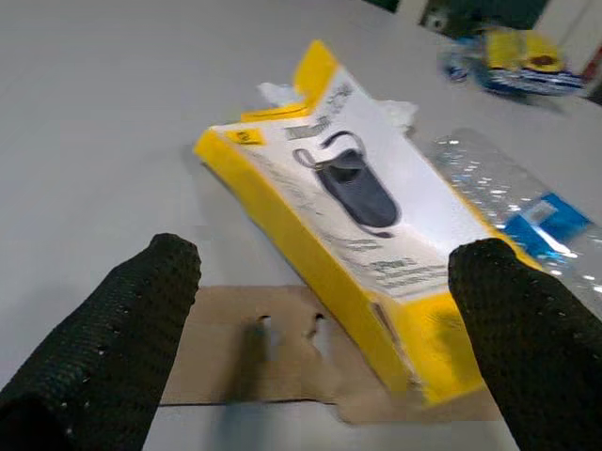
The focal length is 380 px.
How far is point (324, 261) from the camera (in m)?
0.143
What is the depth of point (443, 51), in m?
0.474
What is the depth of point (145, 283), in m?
0.072
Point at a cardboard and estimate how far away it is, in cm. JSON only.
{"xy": [237, 356], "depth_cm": 14.8}
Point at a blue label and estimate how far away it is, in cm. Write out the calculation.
Location: (550, 216)
Edge pixels: (530, 207), (561, 242)
Span in the image = √((561 - 530)² + (242 - 207)²) = 47 px
Real span ≈ 2.2 cm
Distance from the camera = focal length · real span / span in the image = 380 · 2.2 / 47 = 17.8 cm
